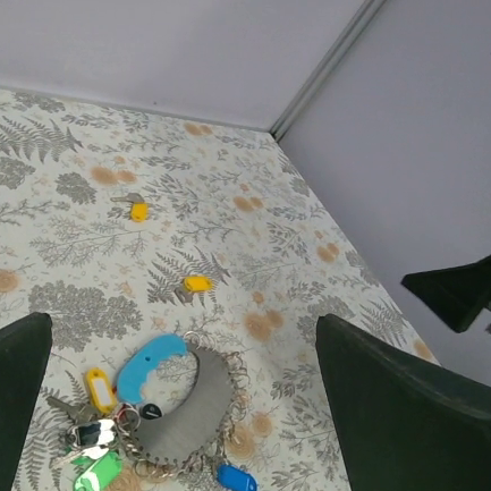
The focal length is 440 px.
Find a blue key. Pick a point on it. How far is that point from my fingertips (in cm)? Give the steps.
Where the fingertips would meet: pixel (180, 321), depth ≈ 14.9 cm
Blue key: pixel (233, 479), depth ≈ 44.0 cm
Forward = object depth − fingertip depth = 44.0 − 14.9 = 29.1 cm
Right of the fingertips ≈ 4.5 cm
Down from the fingertips ≈ 19.5 cm
Straight-line distance = √(forward² + right² + down²) = √(29.1² + 4.5² + 19.5²) = 35.3 cm
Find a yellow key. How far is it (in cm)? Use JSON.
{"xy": [195, 284], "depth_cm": 59.3}
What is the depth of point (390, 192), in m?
0.88
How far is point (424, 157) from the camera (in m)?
0.83
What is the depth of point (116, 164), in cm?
68.3
